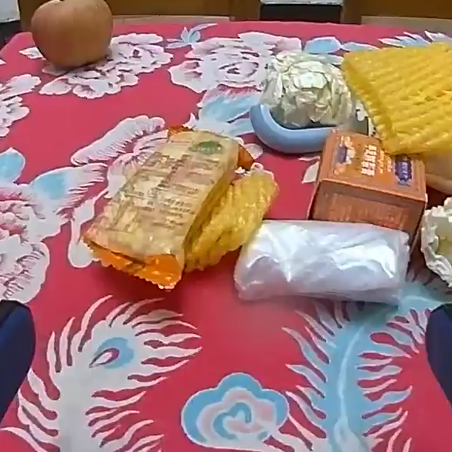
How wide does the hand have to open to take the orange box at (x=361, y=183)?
4.7 cm.
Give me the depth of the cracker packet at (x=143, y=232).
18.9 cm.
